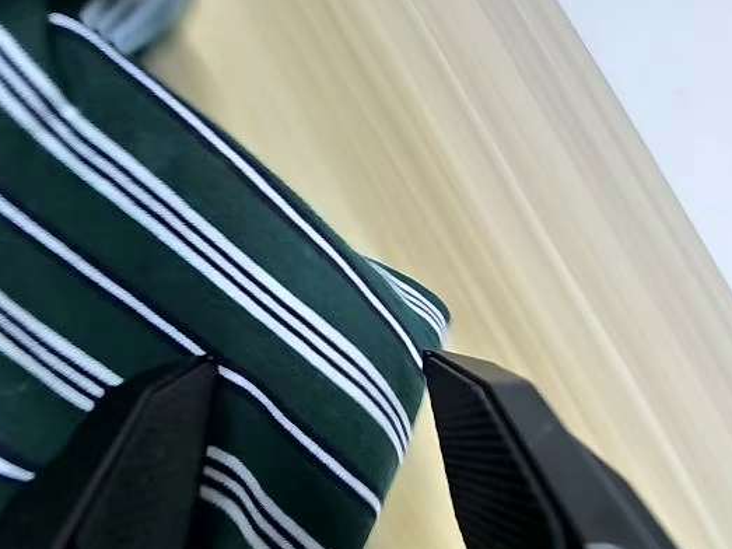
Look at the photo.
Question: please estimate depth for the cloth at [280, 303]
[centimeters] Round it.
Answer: 10 centimeters

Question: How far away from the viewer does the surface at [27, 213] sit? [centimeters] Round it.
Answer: 9 centimeters

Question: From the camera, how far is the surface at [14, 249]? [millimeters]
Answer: 82 millimeters

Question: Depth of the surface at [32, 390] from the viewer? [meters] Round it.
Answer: 0.08 meters

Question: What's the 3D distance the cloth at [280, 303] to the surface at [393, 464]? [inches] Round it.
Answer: 2 inches

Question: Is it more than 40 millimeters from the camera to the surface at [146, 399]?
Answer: Yes

